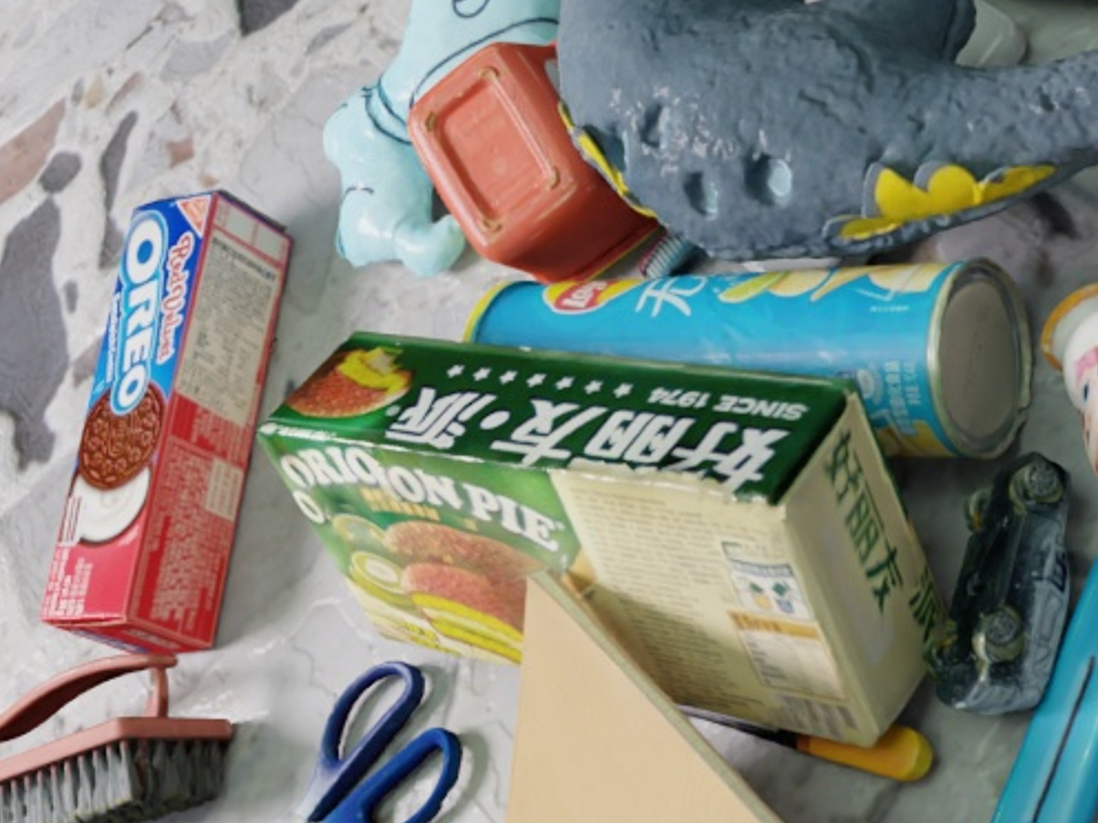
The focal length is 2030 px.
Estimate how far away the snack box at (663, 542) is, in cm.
71.8
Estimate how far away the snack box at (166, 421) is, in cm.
92.4
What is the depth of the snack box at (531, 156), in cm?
81.9
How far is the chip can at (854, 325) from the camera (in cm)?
74.5
